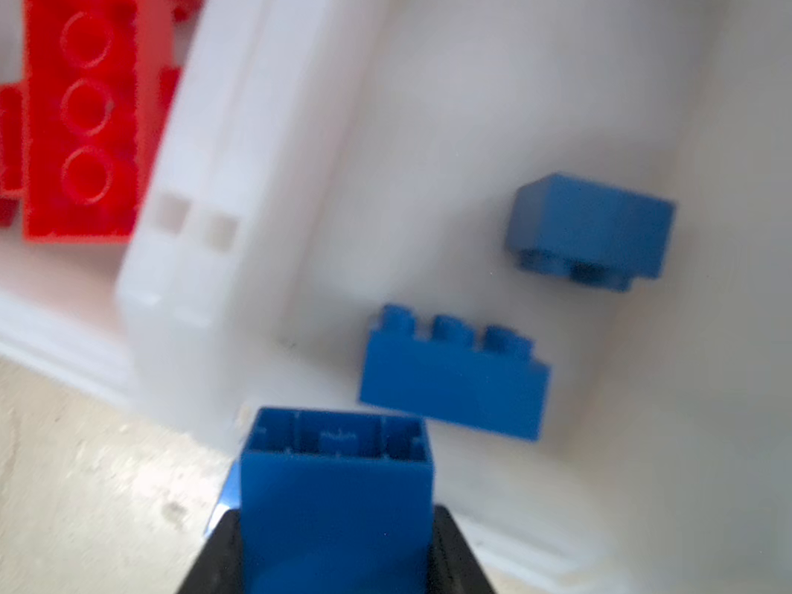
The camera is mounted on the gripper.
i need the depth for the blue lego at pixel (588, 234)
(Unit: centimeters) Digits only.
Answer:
13.0
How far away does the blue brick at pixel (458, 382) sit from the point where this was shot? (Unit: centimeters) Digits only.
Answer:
13.3
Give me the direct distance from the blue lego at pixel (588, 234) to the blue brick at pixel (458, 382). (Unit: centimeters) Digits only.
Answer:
4.9
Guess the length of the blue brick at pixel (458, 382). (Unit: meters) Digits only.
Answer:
0.048
